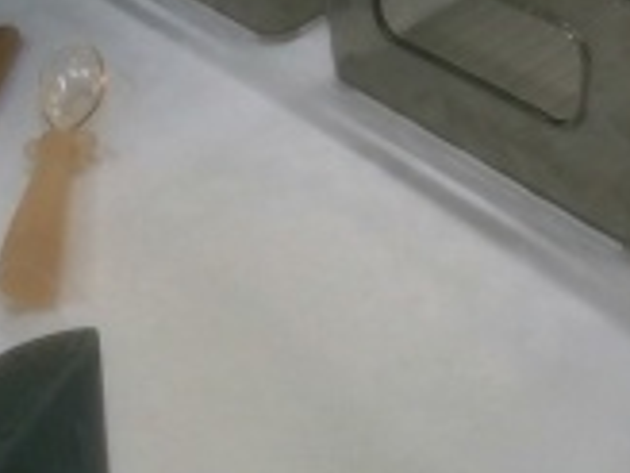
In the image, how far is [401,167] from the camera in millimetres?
284

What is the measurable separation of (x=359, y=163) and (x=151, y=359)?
0.100 meters

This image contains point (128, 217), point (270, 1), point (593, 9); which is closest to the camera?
point (593, 9)

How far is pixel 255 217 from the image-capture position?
275 mm

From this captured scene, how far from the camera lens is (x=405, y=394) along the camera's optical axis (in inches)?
8.57

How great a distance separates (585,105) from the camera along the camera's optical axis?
226 mm

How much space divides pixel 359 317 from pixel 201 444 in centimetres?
5.8

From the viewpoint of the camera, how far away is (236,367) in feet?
0.758

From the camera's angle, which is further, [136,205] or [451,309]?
[136,205]

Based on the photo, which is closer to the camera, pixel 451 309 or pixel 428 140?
pixel 451 309

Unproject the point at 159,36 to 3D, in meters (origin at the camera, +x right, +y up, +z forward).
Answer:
(-0.066, 0.084, 0.366)

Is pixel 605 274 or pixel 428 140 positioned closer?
pixel 605 274

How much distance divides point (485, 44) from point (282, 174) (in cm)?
7.8

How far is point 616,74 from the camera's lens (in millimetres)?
213

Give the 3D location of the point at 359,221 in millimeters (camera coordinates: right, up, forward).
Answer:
(14, 4, 267)

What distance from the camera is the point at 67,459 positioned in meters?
0.083

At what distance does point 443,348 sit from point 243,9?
18.7 centimetres

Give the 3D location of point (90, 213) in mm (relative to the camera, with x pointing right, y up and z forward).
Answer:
(-77, 7, 287)

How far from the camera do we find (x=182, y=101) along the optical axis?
32.8 cm

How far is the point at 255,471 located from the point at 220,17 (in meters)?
0.225

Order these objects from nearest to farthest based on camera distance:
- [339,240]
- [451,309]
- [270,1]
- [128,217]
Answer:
[451,309]
[339,240]
[128,217]
[270,1]

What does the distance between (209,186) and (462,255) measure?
9.2 centimetres

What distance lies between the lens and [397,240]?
0.851ft
